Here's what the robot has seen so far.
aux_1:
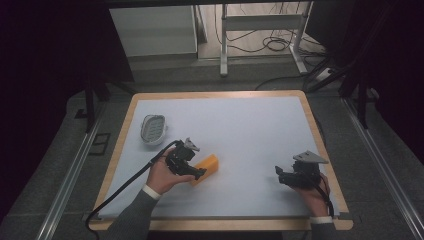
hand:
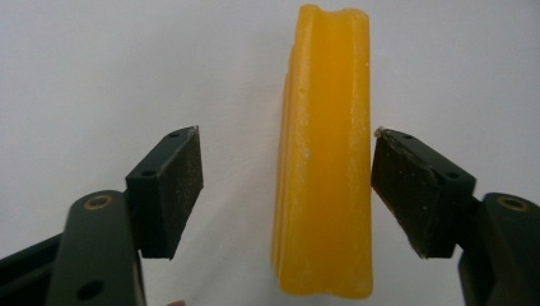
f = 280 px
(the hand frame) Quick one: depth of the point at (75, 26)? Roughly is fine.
182 mm

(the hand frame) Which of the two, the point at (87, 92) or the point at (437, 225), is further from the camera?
the point at (87, 92)

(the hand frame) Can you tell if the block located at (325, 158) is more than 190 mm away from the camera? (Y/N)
N

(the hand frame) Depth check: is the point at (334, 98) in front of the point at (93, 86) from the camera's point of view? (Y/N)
Y

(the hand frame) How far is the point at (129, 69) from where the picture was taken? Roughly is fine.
176 mm

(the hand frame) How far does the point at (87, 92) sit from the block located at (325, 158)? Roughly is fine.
158 mm

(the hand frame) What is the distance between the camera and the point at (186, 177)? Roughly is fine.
93 mm

